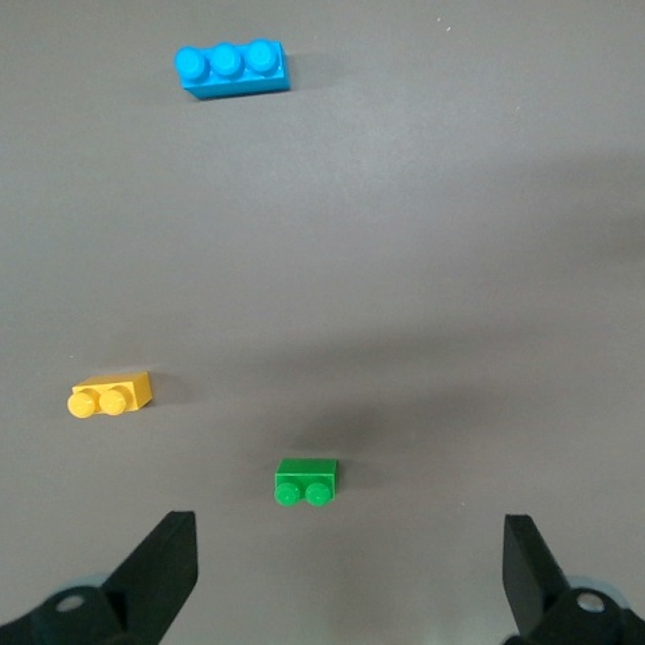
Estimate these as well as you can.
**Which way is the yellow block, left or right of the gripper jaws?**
left

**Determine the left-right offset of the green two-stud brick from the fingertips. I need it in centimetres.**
left 7.2

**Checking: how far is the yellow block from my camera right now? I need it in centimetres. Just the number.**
50.9

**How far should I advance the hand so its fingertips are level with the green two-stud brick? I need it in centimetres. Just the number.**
37.2

